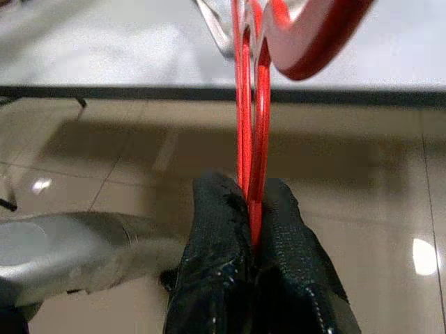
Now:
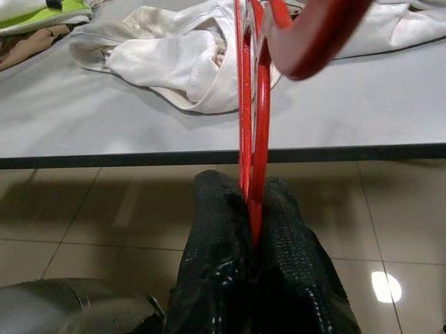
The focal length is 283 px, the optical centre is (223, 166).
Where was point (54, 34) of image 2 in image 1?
out of view
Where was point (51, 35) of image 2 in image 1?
out of view
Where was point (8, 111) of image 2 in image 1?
[51, 35]
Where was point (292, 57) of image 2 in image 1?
on the gripper
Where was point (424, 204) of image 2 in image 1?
out of view
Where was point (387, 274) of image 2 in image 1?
[436, 246]
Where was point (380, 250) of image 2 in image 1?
[432, 221]
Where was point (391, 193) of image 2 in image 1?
out of view
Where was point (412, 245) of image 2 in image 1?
out of view
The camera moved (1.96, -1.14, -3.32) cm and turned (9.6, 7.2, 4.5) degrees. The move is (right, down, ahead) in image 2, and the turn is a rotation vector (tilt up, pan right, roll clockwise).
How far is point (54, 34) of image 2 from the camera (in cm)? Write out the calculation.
Same point in image 1: out of view, so can't triangulate
Depth ≈ 46.6 cm
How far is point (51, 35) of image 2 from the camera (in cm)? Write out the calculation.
Same point in image 1: out of view, so can't triangulate
Depth ≈ 46.8 cm
